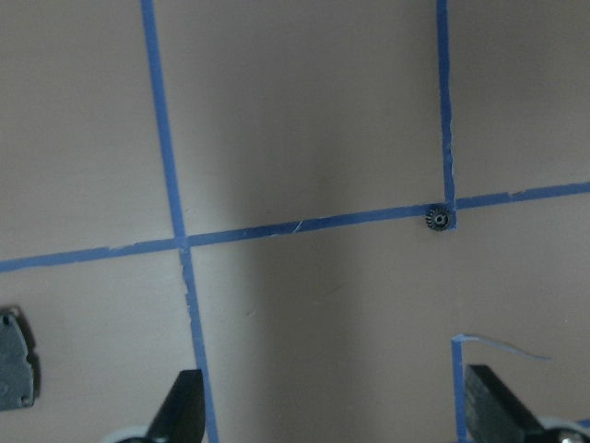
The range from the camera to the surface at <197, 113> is 36 cm.
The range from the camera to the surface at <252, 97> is 36 cm.
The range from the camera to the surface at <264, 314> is 39 cm.
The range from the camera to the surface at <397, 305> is 40 cm.
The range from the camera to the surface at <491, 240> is 39 cm.
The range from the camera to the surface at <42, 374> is 39 cm.
